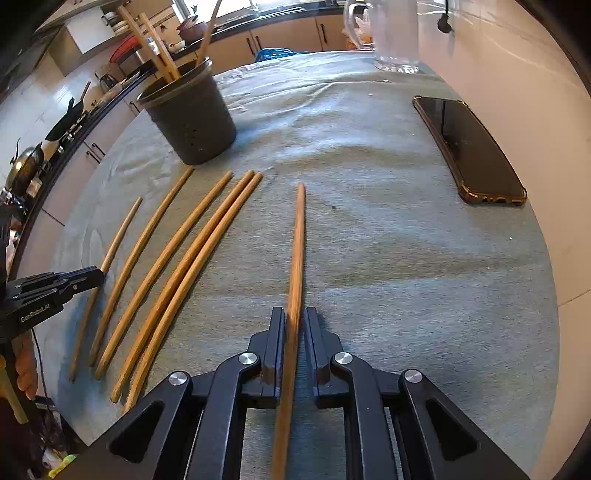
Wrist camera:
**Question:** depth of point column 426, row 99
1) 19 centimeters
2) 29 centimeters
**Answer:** 1)

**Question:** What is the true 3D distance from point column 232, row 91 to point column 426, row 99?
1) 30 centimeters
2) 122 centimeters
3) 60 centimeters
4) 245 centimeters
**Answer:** 1)

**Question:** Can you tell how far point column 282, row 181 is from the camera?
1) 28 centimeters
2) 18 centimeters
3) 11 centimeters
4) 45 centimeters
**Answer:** 2)

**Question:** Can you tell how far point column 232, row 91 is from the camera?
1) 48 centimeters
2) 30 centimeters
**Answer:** 2)

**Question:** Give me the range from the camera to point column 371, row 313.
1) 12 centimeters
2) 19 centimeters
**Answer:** 1)

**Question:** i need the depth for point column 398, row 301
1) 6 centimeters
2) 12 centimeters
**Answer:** 2)

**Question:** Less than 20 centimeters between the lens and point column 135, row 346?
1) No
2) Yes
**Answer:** 2)

